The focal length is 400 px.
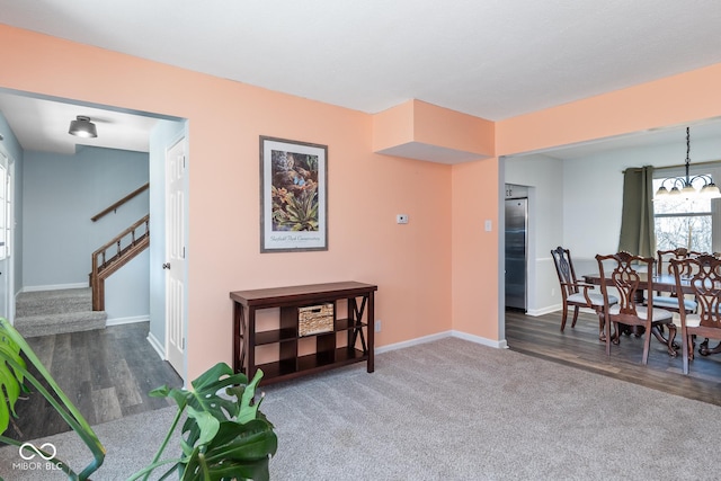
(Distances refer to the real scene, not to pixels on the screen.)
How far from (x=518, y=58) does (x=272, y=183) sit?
2054mm

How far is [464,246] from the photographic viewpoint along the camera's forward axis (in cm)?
454

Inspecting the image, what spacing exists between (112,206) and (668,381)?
754 centimetres

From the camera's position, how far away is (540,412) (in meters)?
2.67

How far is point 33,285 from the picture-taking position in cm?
618

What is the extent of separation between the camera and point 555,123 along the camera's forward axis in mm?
3754

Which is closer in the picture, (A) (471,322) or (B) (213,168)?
(B) (213,168)

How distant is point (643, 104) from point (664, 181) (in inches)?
118

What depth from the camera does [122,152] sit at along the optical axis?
6.66 metres

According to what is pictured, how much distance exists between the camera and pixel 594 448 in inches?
87.9

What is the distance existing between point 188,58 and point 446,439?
2960 mm

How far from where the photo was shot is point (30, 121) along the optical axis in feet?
14.0

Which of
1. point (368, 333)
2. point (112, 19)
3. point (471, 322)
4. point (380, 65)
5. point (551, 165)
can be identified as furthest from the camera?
point (551, 165)

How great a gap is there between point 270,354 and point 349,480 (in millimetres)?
1538

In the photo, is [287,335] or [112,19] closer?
[112,19]

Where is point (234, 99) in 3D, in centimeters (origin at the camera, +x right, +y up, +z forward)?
(-98, 110, 313)

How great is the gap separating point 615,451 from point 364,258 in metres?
2.41

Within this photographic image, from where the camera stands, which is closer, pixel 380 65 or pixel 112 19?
pixel 112 19

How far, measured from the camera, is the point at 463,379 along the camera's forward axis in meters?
3.29

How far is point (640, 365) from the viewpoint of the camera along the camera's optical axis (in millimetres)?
3629

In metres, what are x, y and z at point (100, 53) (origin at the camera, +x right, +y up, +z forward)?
(-1.69, 1.21, 2.59)

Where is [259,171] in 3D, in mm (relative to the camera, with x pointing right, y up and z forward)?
(-820, 559, 3244)

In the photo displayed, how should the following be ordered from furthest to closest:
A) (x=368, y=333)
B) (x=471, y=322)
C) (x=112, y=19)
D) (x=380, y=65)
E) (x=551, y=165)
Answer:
1. (x=551, y=165)
2. (x=471, y=322)
3. (x=368, y=333)
4. (x=380, y=65)
5. (x=112, y=19)
